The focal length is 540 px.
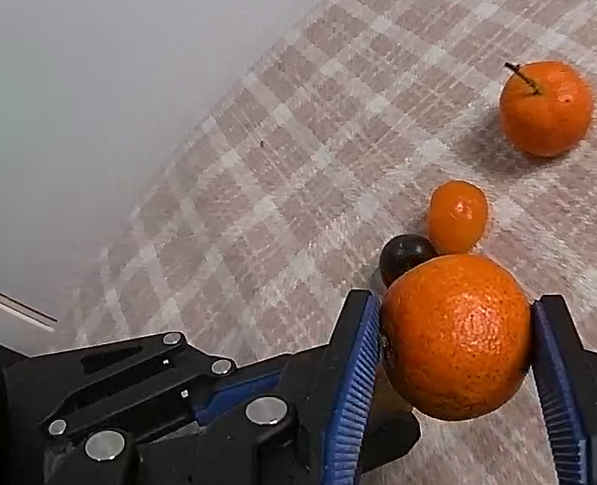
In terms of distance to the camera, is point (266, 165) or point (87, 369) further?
point (266, 165)

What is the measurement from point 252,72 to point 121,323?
0.177 meters

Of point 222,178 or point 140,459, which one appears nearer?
point 140,459

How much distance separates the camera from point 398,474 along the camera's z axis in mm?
182

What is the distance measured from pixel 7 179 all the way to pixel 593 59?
13.94 inches

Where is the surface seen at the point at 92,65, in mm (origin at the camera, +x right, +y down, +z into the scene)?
(-133, -101, 306)

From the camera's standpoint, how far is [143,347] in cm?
19.2

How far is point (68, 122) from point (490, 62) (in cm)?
25.7

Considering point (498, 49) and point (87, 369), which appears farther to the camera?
point (498, 49)

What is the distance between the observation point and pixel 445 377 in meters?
0.107

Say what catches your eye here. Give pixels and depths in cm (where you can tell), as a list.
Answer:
- orange (455, 338): 10.5 cm
- dark fruit (402, 259)

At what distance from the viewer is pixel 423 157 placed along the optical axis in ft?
0.761

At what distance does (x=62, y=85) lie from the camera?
0.306 meters

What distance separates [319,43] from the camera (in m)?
0.312

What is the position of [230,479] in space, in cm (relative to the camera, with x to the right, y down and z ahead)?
(-1.1, 3.3, 7.1)

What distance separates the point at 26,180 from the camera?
1.099 feet

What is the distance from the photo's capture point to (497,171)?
8.15 inches

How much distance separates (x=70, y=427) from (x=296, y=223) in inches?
5.70
